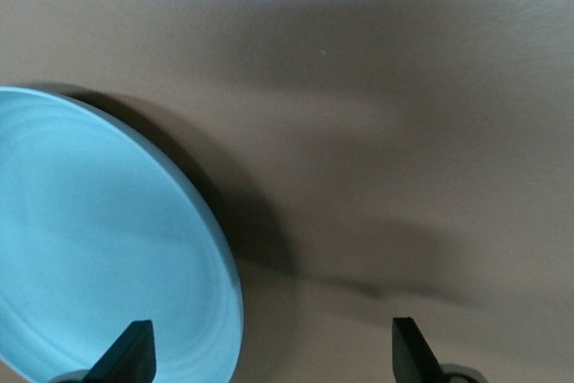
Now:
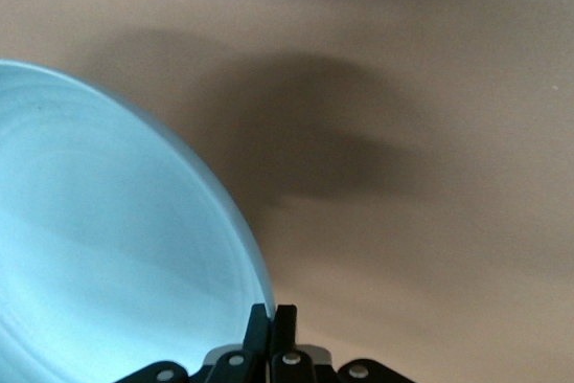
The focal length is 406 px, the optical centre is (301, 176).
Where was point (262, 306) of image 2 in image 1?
on the gripper
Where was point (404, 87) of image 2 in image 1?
[179, 58]
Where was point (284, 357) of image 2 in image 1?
on the gripper
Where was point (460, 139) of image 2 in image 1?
[244, 117]
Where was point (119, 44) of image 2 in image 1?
out of view
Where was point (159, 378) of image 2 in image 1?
on the gripper
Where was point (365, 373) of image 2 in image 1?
on the gripper
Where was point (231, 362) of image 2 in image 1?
on the gripper
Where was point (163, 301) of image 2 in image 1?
out of view
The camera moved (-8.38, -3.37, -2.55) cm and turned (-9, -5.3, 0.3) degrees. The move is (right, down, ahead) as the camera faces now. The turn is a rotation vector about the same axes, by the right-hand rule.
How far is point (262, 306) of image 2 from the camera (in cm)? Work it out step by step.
Match in image 1: it moves with the camera, so can't triangulate
Depth ≈ 15.5 cm
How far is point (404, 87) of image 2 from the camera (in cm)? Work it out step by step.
Match in image 1: (179, 58)
Lens distortion: small
Without the rotation = (179, 58) rotated by (9, 5.3, -0.3) degrees = (212, -11)
Disparity in x = 212 - 404 = -192 px
Pixels from centre = 212 - 301 = -89 px
Depth = (focal length · move right - pixels from centre · move ahead) / disparity = (406 · (-8.38) - (-89) · (-2.55)) / (-192) = (-3402.28 - 226.95) / (-192) = -3629.23 / (-192) = 18.9 cm
